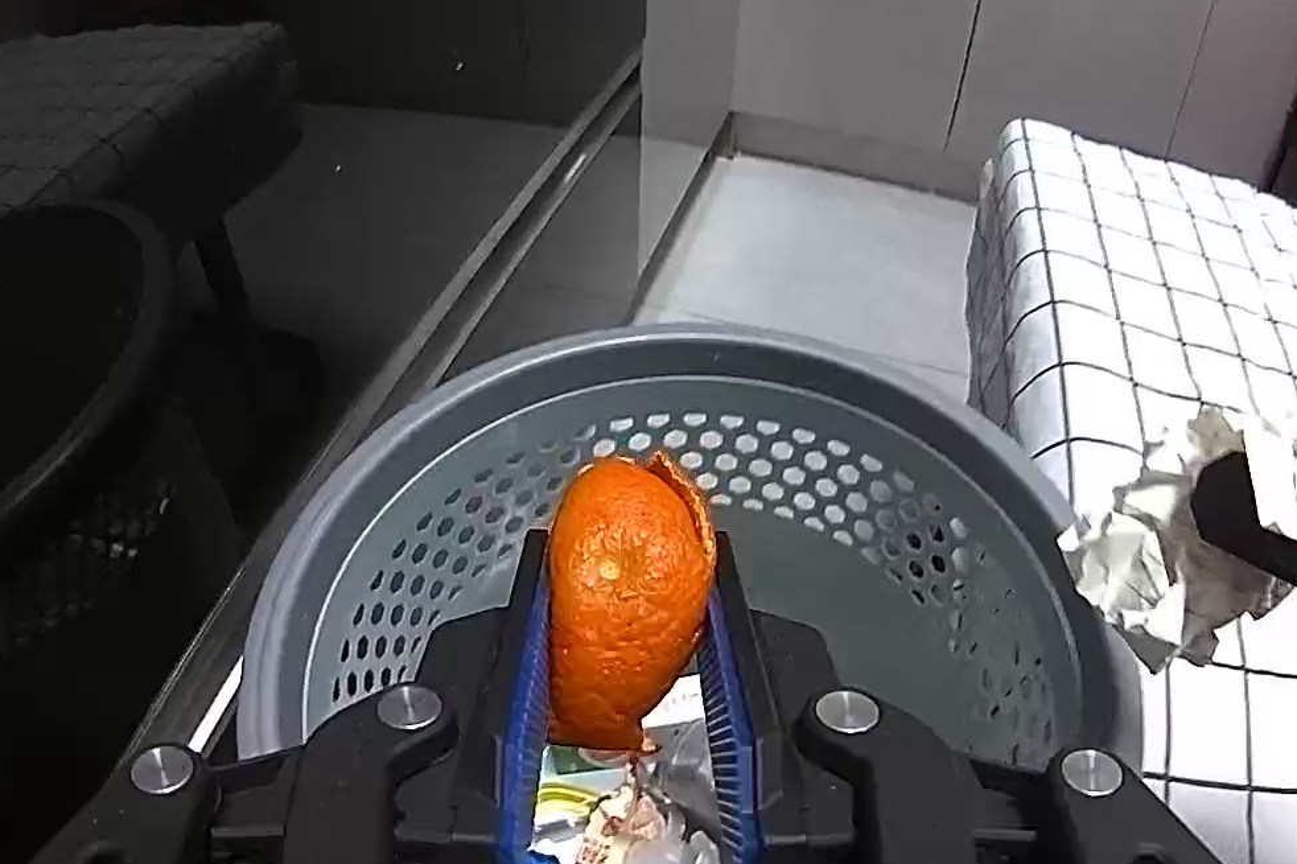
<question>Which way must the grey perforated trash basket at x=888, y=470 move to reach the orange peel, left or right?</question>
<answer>left</answer>
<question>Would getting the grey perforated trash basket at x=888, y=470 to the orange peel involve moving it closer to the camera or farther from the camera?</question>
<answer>closer</answer>
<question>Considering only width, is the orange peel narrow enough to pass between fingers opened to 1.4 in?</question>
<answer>Yep</answer>
